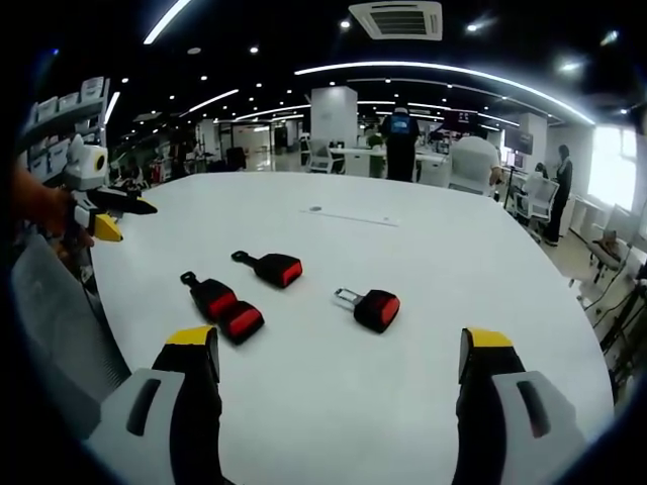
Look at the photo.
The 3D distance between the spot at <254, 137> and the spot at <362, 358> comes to 666.2 centimetres.
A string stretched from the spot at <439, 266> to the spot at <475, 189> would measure 218.8 centimetres.
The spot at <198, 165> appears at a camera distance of 419.7 centimetres.
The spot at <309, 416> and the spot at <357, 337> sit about 11.6 centimetres from each other.
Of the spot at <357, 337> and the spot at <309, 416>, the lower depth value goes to the spot at <309, 416>.
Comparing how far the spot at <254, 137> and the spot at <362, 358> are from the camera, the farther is the spot at <254, 137>.
